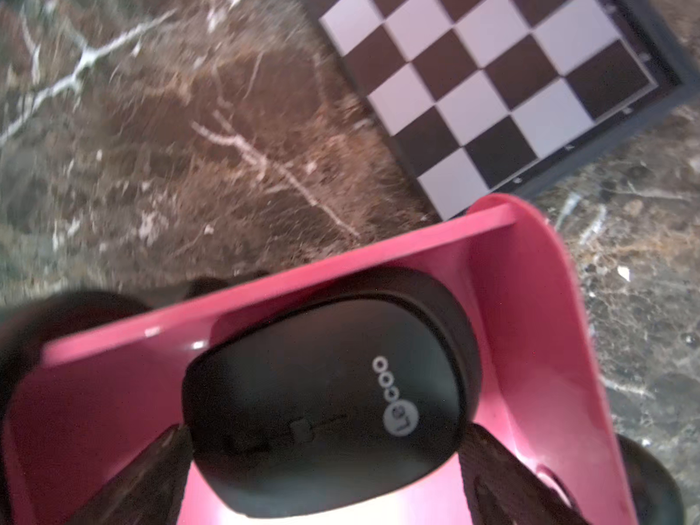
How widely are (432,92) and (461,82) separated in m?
0.015

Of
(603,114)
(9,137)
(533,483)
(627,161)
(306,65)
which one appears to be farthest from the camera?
(9,137)

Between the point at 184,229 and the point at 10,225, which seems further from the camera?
the point at 10,225

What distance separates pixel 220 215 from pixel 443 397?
0.219 m

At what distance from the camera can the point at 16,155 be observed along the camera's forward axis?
27.6 centimetres

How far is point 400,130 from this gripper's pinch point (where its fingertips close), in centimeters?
15.4

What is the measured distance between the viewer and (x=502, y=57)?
0.167 metres

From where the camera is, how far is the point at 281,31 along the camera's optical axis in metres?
0.225

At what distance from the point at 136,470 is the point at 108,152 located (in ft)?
0.966

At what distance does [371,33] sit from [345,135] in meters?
0.059

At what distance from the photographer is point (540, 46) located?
0.164 meters

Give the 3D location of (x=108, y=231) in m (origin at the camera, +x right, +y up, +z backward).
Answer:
(-0.230, 0.028, -0.259)

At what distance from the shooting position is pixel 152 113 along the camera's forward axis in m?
0.246

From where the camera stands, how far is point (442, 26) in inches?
6.75

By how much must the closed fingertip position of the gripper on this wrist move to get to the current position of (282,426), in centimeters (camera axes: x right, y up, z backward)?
(-1.1, 0.9, 1.2)

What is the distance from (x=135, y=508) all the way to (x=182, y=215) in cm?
22.6

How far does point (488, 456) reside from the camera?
0.080 m

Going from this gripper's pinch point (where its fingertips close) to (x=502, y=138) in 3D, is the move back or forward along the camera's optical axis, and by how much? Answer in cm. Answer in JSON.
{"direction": "forward", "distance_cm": 7.5}

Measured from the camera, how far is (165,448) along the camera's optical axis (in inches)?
2.97

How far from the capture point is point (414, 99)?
0.175 metres

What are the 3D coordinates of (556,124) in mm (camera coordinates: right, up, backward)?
(105, 66, -164)

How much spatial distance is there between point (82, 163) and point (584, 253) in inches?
16.36

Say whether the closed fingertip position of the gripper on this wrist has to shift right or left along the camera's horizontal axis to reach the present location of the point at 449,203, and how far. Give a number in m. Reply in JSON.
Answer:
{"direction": "right", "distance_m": 0.064}

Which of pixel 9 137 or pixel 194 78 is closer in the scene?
pixel 194 78

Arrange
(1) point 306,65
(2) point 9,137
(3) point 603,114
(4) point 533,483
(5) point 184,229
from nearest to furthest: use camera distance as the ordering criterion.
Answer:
(4) point 533,483 < (3) point 603,114 < (1) point 306,65 < (5) point 184,229 < (2) point 9,137

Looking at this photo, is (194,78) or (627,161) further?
(194,78)

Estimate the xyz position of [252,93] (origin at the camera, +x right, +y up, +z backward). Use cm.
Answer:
(-7.8, 12.4, -23.0)
